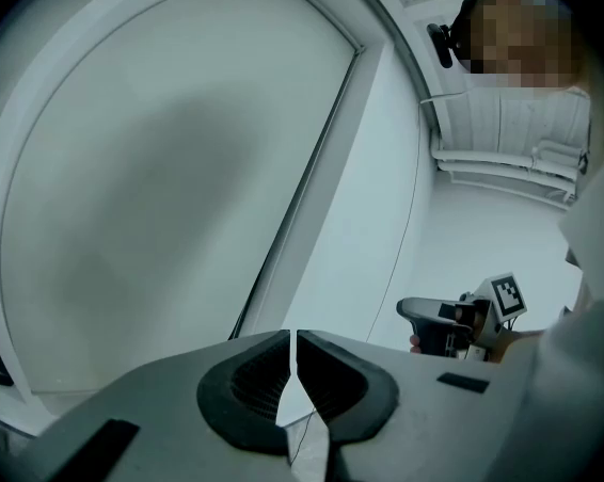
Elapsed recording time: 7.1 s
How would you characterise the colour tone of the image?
The image has a cool, slightly greenish tone.
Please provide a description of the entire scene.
A grey gripper with black, ridged parts extends across the bottom of a distorted, wide-angle view. A large pale panel set in a white frame, resembling a lowered blind, fills the left side, while white walls and ceiling pipes appear towards the right. At the right edge, a person with a pixelated face is partly visible, and a hand holds a grey and black device bearing a square black-and-white marker.
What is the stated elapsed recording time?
The stated elapsed recording time is 7.1 s.
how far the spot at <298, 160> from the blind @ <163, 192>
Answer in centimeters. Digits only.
41.8
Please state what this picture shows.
The picture shows an upward-tilted, wide-angle view from a gripper in a pale room, with a large light panel on the left and a person partly visible on the right beside another hand-held device.
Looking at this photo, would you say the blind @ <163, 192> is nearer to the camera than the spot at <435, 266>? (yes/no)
yes
